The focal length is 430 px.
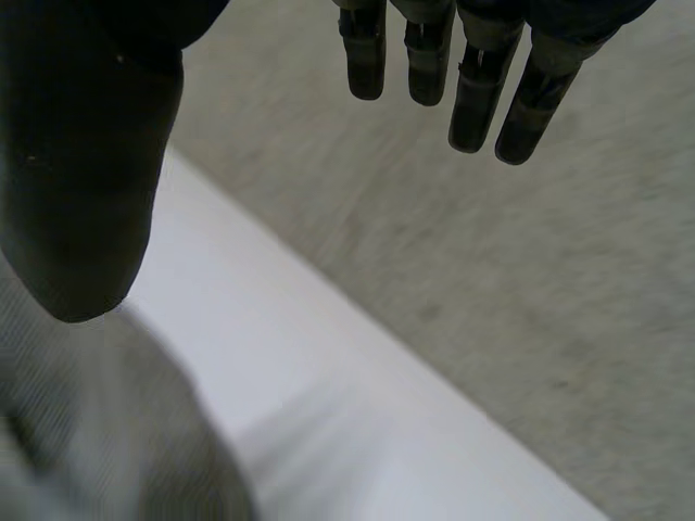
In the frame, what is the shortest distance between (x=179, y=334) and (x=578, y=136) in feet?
1.78

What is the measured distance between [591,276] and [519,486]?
28.5 centimetres

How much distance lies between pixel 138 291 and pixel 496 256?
46.8cm

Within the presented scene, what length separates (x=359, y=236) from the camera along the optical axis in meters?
0.71

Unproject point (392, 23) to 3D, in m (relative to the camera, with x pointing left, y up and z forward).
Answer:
(-0.075, 0.359, 0.653)

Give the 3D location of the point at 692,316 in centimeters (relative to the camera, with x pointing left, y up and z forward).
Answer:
(-42.8, -7.3, 52.0)

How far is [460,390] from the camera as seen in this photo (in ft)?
2.15

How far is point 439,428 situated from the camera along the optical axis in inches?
21.15

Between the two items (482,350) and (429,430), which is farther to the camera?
(482,350)

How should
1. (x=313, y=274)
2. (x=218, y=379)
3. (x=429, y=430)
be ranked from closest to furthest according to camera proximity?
(x=218, y=379) → (x=429, y=430) → (x=313, y=274)

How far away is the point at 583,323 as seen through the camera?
0.57 metres

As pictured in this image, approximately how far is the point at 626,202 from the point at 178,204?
0.64 metres

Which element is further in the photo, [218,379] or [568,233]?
[568,233]

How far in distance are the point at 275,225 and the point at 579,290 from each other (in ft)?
1.63

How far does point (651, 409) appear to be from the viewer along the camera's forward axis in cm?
54.7

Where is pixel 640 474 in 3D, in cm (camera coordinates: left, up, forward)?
(-39.1, -28.8, 55.9)

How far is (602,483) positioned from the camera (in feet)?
1.90

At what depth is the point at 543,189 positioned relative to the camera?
581 millimetres

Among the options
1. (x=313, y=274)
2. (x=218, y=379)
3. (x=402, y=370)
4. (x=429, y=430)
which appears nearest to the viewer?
(x=218, y=379)

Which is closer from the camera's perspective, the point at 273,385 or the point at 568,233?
the point at 273,385

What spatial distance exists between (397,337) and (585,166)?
1.193ft

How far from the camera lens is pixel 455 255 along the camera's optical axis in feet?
2.10

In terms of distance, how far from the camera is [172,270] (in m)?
0.51
